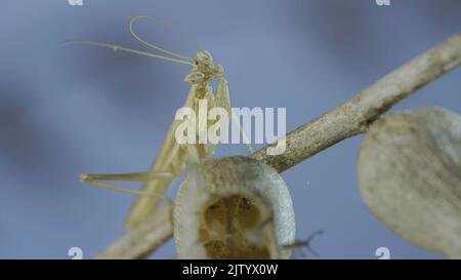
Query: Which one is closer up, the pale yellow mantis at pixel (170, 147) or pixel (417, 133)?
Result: Pixel (417, 133), I think.
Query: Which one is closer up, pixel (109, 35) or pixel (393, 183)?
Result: Pixel (393, 183), I think.
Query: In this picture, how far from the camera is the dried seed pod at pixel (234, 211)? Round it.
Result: Maybe 11 centimetres.
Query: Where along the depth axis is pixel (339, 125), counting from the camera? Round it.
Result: Around 12 centimetres.
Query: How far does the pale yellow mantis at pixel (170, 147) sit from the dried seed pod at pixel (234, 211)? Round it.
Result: 4 centimetres
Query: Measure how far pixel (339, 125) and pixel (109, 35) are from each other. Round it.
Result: Around 5 centimetres.
